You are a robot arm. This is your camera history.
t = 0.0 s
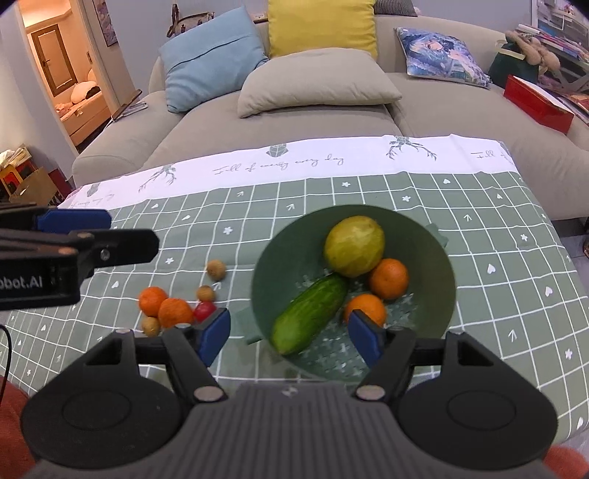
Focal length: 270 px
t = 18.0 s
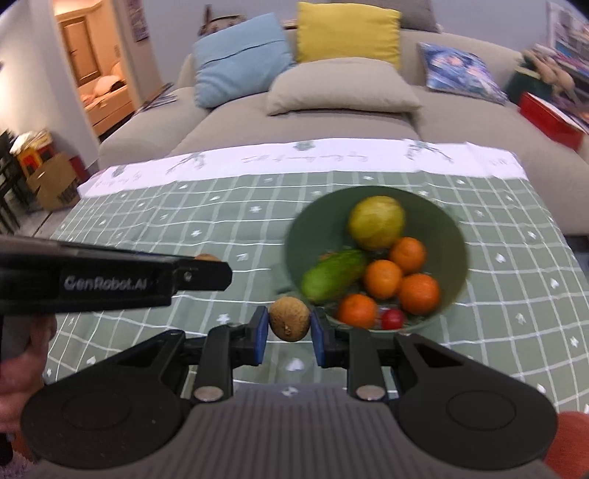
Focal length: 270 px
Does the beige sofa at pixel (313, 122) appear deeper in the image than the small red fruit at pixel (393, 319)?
yes
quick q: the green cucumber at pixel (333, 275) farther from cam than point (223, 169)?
no
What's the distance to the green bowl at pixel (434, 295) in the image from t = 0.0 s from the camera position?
roughly 25.1 cm
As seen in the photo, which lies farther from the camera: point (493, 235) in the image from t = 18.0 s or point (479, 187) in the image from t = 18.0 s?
point (479, 187) in the image from t = 18.0 s
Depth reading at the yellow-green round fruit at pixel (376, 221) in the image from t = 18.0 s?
roughly 29.4 cm
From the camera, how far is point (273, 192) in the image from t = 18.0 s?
roughly 48.5 cm
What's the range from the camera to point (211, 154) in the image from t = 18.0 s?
roughly 65.2 cm
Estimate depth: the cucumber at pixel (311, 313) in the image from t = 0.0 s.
roughly 23.4 cm
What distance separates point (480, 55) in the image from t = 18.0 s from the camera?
roughly 81.9 cm
